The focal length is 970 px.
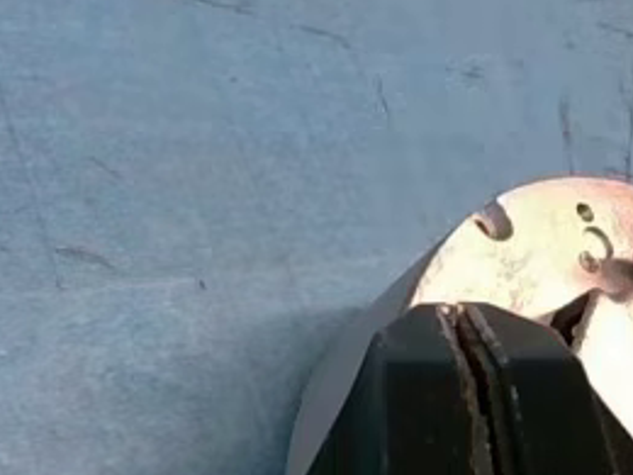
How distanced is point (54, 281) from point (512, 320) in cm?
6.9

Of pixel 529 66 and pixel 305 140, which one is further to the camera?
pixel 529 66

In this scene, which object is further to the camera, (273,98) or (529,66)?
(529,66)

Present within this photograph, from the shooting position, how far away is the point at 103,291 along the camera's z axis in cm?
13.7

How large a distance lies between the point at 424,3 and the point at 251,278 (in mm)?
96

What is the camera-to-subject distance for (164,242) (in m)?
0.147

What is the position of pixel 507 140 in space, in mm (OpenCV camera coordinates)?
(42, -21, 210)

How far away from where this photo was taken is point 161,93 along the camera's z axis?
0.163 m

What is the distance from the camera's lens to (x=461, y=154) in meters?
0.198

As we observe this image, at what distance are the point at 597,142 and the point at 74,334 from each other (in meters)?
0.144

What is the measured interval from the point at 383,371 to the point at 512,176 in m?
0.133

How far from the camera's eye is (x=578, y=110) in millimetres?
231

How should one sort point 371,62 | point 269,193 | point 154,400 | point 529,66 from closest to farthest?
point 154,400 → point 269,193 → point 371,62 → point 529,66

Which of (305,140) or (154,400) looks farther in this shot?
(305,140)

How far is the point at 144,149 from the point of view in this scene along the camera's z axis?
0.508 feet

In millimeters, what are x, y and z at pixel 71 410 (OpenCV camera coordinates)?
(-32, 23, 126)

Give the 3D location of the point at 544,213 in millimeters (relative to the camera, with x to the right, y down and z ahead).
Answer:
(32, -3, 132)

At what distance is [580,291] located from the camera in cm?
12.5

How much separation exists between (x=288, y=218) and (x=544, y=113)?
87mm

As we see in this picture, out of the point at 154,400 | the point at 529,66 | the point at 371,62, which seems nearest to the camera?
the point at 154,400

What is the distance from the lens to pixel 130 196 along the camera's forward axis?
149 millimetres

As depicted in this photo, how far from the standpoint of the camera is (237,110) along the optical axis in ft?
0.559
